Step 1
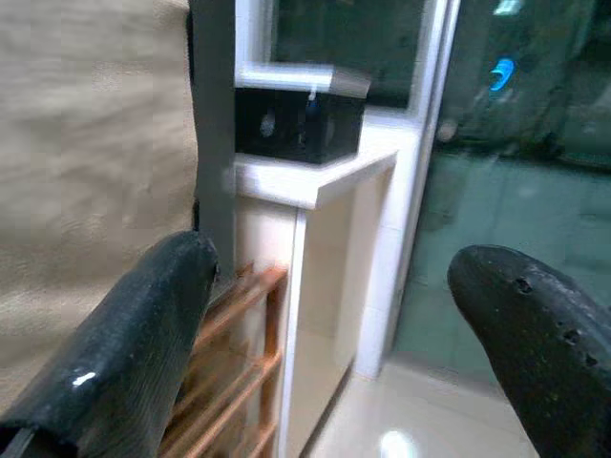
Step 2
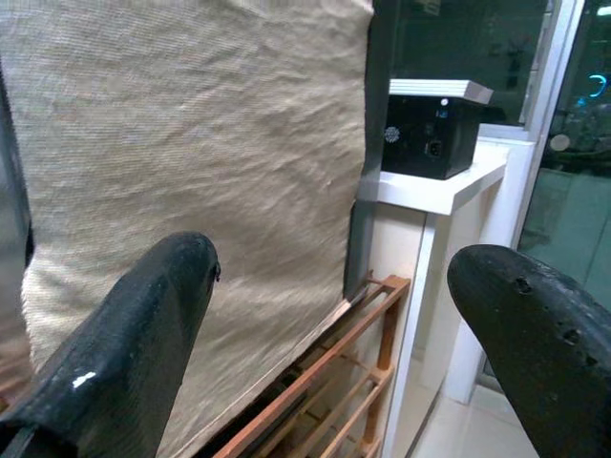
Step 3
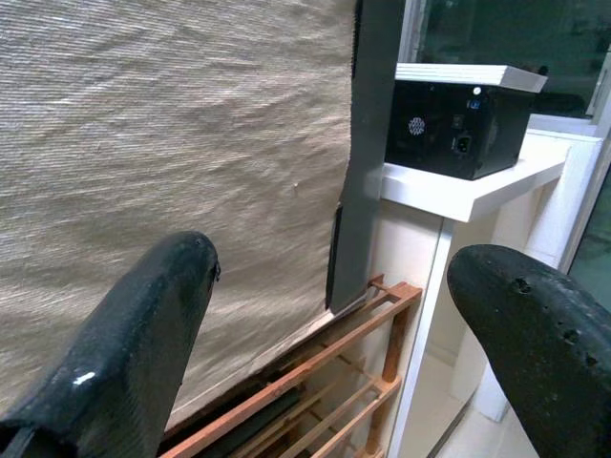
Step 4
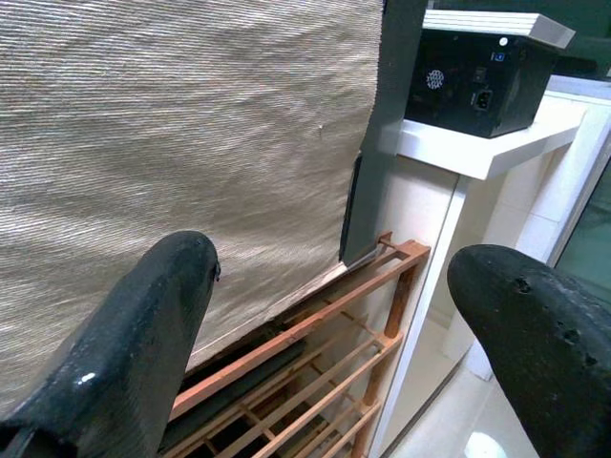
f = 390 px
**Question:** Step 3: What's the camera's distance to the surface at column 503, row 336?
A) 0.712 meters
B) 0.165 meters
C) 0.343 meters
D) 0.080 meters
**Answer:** D) 0.080 meters

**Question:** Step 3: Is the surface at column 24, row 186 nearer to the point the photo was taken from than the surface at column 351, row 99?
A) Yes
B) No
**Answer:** A) Yes

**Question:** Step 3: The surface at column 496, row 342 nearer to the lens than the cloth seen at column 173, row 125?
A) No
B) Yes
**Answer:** B) Yes

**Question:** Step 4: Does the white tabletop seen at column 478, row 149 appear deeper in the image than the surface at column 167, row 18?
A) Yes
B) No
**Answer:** A) Yes

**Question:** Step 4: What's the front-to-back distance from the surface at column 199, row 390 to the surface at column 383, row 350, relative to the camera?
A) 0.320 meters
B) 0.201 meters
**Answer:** A) 0.320 meters

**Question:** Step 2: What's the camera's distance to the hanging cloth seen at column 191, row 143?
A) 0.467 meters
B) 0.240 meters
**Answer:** B) 0.240 meters

